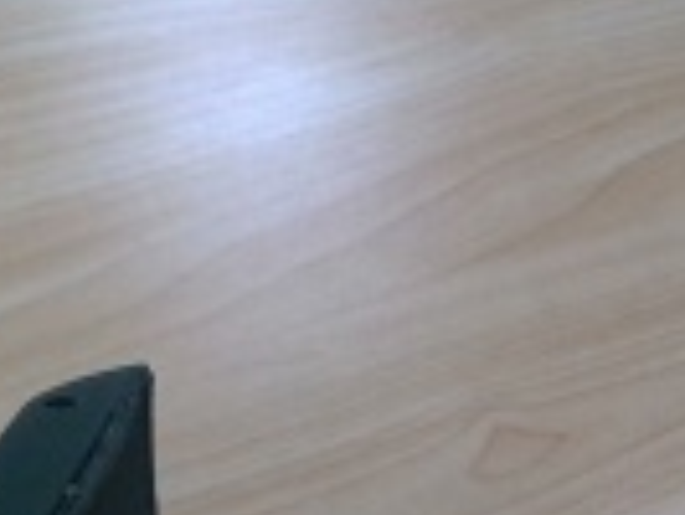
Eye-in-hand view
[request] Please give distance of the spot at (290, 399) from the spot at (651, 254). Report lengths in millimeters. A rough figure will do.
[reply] 91mm
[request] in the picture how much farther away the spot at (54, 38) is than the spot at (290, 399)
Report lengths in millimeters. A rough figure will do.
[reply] 84mm
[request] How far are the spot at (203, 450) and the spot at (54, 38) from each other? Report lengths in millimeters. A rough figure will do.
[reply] 143mm
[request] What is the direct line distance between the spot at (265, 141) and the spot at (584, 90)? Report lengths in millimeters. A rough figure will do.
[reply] 85mm
